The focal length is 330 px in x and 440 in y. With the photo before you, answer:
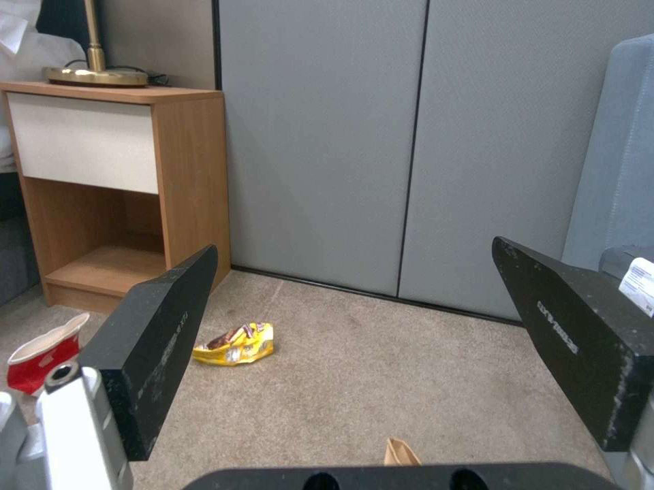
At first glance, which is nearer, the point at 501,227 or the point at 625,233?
the point at 625,233

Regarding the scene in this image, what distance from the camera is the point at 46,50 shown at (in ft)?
2.715

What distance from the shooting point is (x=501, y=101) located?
2.612ft

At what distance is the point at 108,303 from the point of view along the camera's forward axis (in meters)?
0.851

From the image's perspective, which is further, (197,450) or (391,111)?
(391,111)

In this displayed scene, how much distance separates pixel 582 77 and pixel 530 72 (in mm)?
110

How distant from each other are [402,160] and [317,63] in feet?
0.979

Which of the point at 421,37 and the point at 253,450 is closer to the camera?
the point at 253,450

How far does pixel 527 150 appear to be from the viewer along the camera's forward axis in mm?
810

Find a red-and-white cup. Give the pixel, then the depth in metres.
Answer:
(42, 348), 0.642 metres

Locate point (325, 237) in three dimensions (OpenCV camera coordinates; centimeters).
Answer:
(-0.9, -1.7, 100.4)

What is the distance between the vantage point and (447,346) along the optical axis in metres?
0.840

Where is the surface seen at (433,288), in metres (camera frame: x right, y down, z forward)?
(0.306, 0.094, 0.968)

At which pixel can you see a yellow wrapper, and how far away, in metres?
(235,344), 0.740 metres

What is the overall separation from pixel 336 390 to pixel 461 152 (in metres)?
0.544

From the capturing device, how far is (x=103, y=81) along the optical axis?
77.5 centimetres

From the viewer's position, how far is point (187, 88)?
974 mm

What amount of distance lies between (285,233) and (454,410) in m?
0.598

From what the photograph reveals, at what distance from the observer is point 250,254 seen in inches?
42.62
